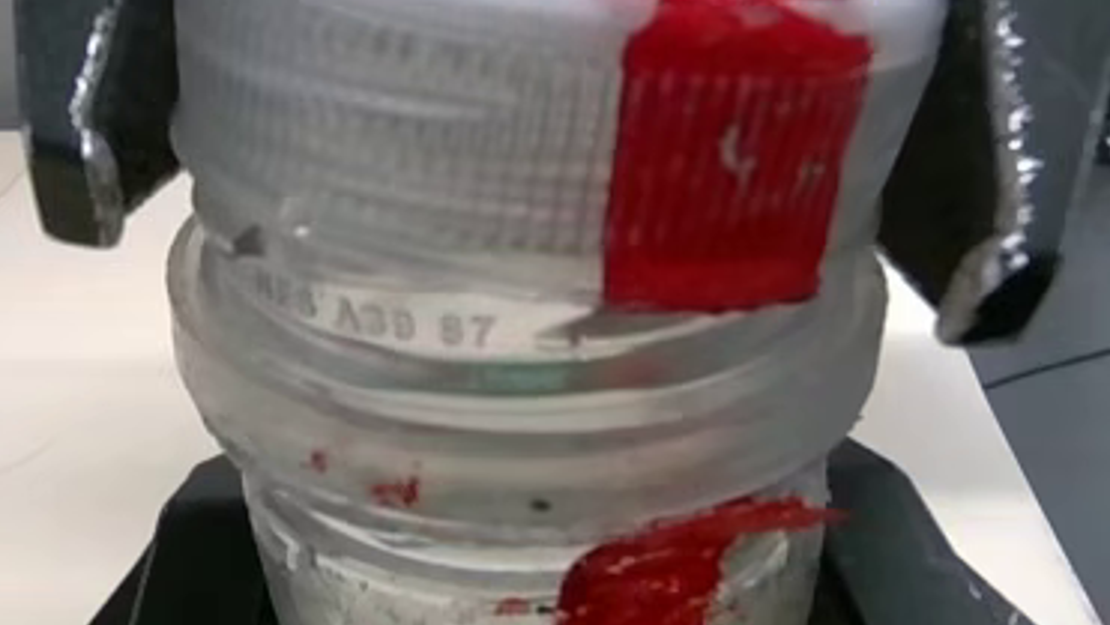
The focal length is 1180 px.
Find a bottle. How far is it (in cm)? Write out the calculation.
Pixel: (510, 267)
Edge pixels: (212, 425), (846, 431)
Apparent size = √((846 − 212)² + (431 − 425)²) = 634 px
Real size ≈ 3.2 cm
Distance from the camera = focal length × real size ÷ apparent size = 1180 × 3.2 ÷ 634 = 6.0 cm
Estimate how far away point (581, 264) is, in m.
0.054
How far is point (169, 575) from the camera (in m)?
0.069
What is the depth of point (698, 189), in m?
0.052
